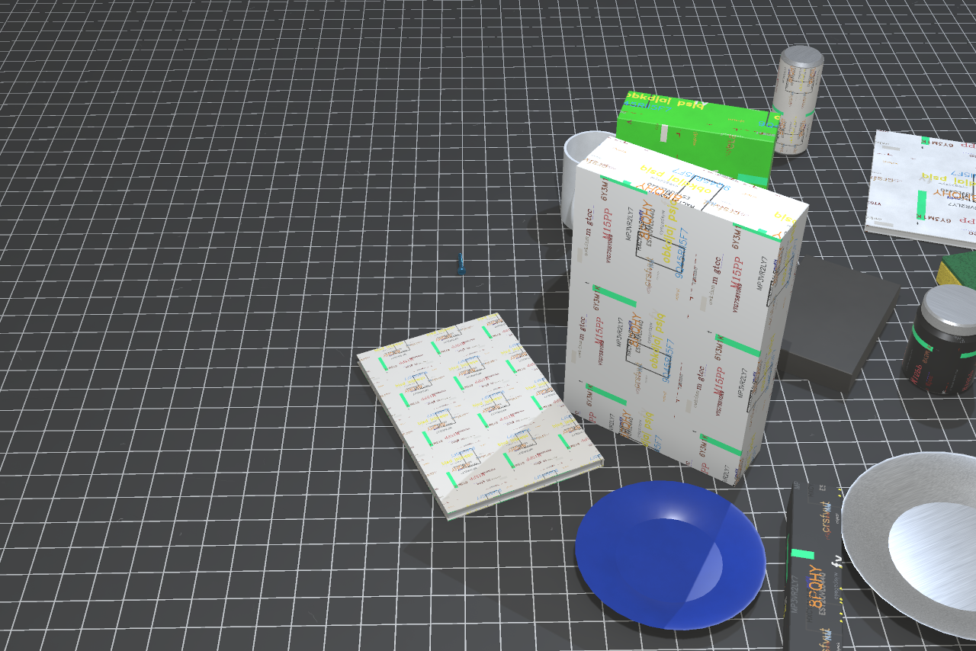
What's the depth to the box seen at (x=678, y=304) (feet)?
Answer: 3.7 feet
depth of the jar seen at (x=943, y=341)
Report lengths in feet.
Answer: 4.1 feet
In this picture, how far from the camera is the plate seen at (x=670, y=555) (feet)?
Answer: 3.8 feet
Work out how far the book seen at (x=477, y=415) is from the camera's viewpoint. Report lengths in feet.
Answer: 4.2 feet
